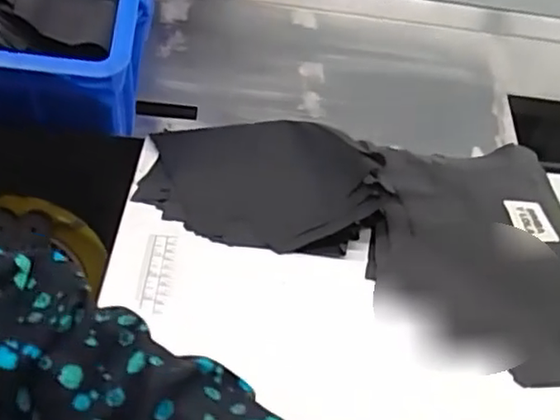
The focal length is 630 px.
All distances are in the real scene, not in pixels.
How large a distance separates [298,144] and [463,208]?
0.175 m

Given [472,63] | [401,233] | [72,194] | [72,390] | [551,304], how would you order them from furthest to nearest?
[472,63] → [72,194] → [401,233] → [551,304] → [72,390]

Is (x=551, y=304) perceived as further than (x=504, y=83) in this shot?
No

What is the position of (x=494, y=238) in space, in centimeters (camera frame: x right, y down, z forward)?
(18.0, 2.4, 52.3)

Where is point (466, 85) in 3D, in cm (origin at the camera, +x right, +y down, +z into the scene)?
(27.3, -18.3, 91.8)

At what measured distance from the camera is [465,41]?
966mm

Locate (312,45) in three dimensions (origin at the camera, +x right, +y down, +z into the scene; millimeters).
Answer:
(47, -236, 912)

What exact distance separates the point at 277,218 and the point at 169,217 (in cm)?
9.0

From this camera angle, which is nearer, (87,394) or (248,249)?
(87,394)

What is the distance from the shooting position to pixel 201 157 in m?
0.614

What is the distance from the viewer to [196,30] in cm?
88.8

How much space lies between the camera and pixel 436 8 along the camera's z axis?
3.249ft

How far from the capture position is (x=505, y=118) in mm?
898

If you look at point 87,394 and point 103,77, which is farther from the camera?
point 103,77

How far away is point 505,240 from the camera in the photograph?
519 millimetres

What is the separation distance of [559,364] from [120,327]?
12.36 inches

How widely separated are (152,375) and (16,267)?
0.079 metres

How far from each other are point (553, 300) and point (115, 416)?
1.150ft

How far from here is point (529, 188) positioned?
570 millimetres

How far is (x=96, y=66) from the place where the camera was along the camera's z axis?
582 millimetres

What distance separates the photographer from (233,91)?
0.838m

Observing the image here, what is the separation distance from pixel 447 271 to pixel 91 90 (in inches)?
14.28

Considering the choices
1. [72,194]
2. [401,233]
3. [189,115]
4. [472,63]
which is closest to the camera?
[401,233]
